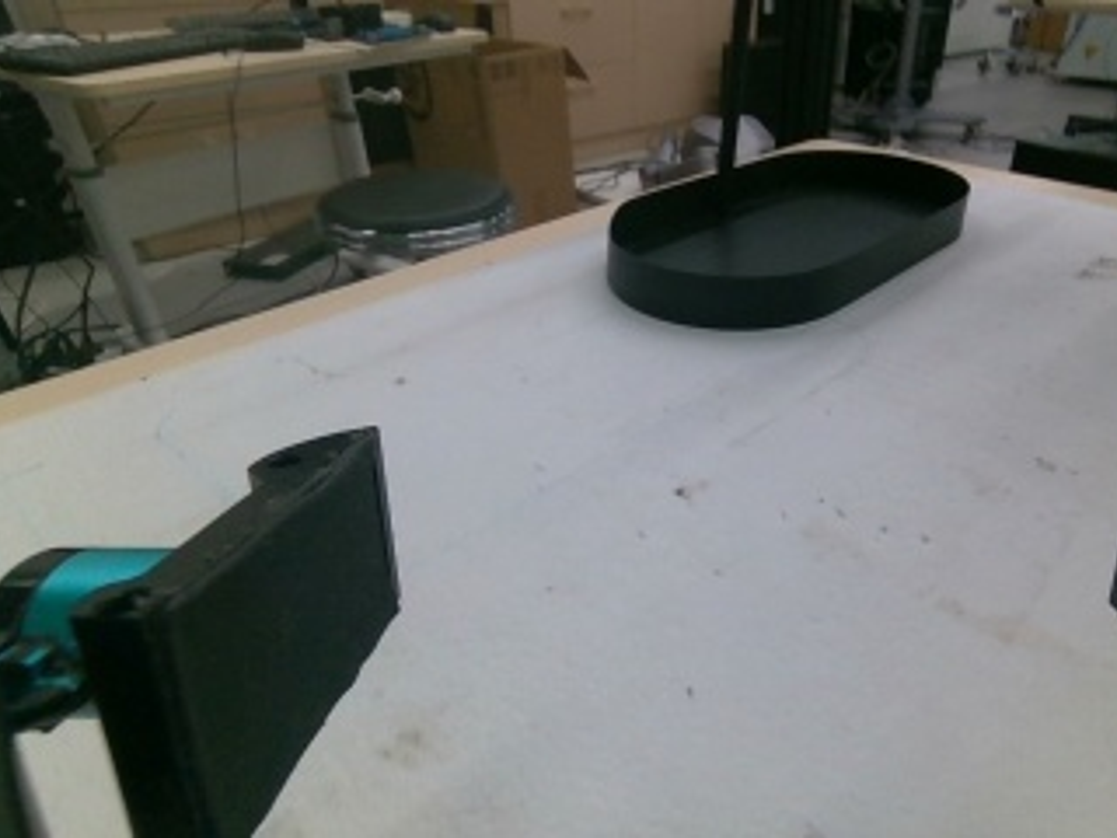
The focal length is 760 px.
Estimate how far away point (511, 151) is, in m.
2.064
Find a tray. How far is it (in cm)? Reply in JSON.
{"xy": [916, 239], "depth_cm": 46.4}
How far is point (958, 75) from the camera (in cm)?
423.0
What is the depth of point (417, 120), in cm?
211.1
